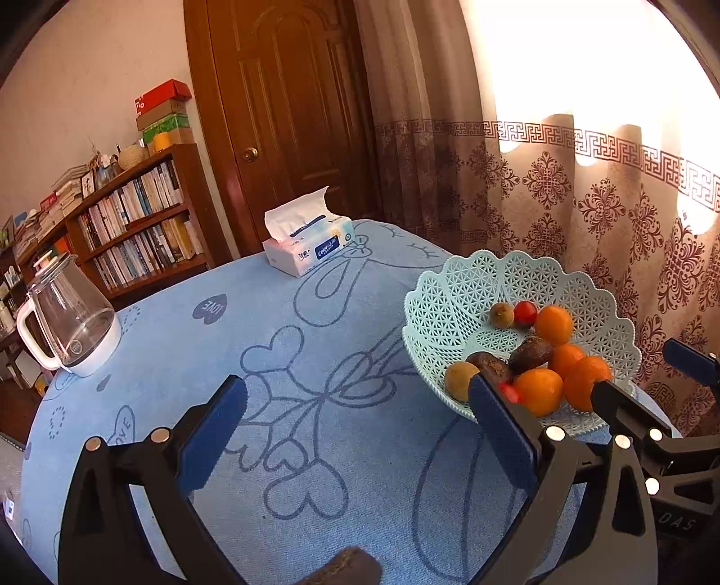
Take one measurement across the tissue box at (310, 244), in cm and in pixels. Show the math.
Physical size ≈ 6.2 cm
Opposite edges: (304, 227), (318, 263)
Size in the image = √((318 − 304)² + (263 − 227)²) = 39 px
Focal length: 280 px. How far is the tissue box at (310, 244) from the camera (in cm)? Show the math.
Depth = focal length × physical size / size in the image = 280 × 6.2 / 39 = 44.5 cm
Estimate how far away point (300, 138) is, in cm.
113.0
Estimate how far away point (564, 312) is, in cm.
20.7
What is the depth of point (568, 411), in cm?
15.0
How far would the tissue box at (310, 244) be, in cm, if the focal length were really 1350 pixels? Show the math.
Depth = focal length × physical size / size in the image = 1350 × 6.2 / 39 = 214.6 cm
